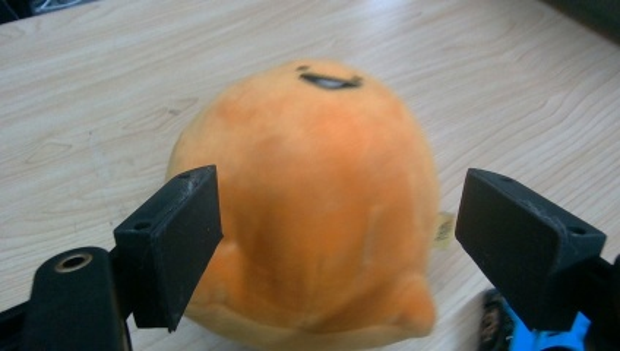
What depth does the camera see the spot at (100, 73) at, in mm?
284 millimeters
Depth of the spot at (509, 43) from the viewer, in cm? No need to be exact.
31 centimeters
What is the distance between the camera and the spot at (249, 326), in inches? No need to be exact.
5 inches
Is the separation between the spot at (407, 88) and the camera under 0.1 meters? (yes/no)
no
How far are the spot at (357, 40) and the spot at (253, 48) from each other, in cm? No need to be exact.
10 centimeters
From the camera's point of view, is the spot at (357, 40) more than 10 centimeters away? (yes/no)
yes
